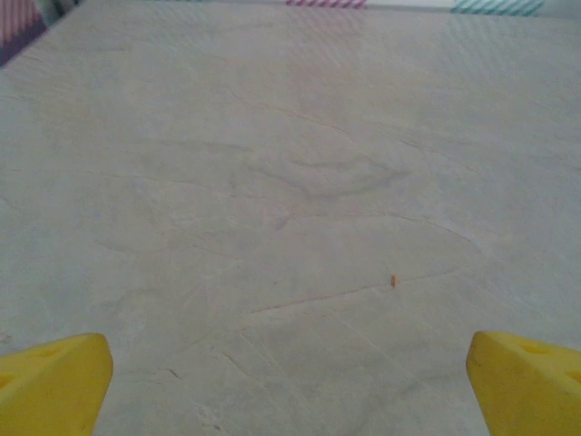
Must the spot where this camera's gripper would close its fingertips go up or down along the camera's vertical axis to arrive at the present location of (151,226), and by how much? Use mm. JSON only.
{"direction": "up", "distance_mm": 31}

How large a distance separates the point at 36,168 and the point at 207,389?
0.179 metres

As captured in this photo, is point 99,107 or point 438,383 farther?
point 99,107

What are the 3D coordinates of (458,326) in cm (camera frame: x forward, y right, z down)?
(15.6, 7.6, 4.7)

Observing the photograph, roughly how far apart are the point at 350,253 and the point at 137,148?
15.4cm

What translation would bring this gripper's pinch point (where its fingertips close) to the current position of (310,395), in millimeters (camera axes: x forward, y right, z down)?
(46, 9, 34)

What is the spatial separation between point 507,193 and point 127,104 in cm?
26.3

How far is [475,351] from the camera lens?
0.298ft

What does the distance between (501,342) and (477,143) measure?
0.614ft

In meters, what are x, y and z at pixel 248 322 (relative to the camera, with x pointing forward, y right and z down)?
(0.158, -0.016, 0.046)

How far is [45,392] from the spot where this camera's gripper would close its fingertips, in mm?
53

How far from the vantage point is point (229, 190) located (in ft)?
0.684

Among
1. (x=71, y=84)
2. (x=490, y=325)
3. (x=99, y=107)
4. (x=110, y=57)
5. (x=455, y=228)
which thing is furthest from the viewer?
(x=110, y=57)

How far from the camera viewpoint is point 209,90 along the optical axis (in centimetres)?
27.5

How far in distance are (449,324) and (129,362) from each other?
13.9 centimetres

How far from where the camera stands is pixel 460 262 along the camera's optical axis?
0.177 m

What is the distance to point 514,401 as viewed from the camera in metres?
0.076

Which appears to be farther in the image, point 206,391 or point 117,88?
point 117,88

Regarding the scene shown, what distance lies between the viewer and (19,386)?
0.065 m

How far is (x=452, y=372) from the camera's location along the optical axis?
14.4 cm

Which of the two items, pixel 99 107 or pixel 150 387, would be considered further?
pixel 99 107

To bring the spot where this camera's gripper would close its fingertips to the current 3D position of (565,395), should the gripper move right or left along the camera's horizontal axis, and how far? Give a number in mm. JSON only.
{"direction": "right", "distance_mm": 49}

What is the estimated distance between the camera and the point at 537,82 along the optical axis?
0.278 meters

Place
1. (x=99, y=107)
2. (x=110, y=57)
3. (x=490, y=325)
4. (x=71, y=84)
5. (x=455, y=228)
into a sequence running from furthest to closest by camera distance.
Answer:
(x=110, y=57), (x=71, y=84), (x=99, y=107), (x=455, y=228), (x=490, y=325)

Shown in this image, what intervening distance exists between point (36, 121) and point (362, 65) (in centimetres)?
25.3

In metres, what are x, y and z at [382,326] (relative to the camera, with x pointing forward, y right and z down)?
(0.157, 0.043, 0.047)

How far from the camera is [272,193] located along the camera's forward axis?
206 mm
